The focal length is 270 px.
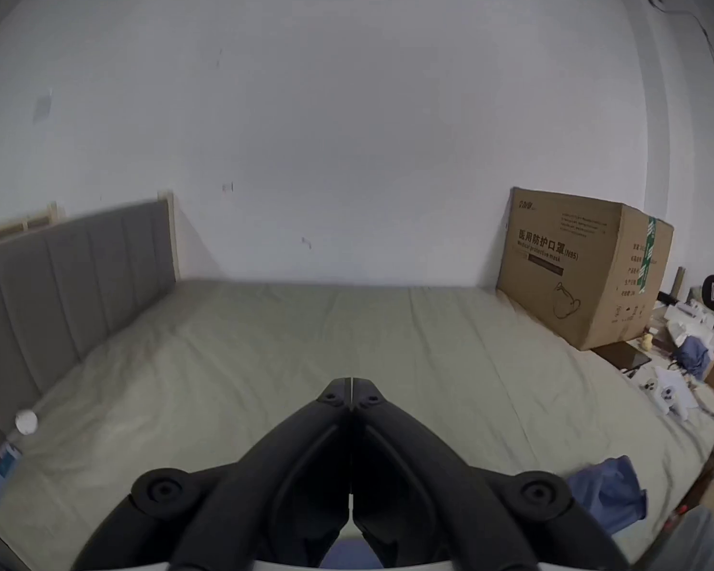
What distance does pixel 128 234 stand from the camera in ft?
2.187

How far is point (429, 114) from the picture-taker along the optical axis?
949 mm

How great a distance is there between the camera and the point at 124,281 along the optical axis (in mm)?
657

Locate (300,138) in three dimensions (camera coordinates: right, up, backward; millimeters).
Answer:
(-220, 568, -942)

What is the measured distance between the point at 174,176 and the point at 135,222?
338mm

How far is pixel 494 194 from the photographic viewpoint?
3.604 feet

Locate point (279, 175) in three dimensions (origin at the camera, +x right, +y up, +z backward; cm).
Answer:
(-30.6, 42.9, -98.8)

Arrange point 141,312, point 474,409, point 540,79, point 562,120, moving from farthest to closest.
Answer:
point 562,120 > point 540,79 > point 141,312 > point 474,409

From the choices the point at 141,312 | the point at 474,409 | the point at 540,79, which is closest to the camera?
the point at 474,409

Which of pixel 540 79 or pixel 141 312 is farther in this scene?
pixel 540 79

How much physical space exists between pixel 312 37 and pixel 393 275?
3.571 ft

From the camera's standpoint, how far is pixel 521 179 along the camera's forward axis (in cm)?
108.1

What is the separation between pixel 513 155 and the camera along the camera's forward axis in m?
1.034

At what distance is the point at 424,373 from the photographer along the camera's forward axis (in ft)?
2.055

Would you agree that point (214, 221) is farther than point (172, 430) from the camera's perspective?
Yes

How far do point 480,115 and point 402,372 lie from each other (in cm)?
108.8

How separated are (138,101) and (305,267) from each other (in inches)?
44.04

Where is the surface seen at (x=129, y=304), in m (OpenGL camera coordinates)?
(-0.736, -0.080, -0.685)

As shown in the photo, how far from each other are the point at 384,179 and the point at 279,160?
425 mm

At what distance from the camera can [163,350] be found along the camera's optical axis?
57.8 cm

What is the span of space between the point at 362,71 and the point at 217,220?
854mm

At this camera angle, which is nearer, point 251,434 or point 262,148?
point 251,434

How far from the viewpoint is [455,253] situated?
1186 millimetres
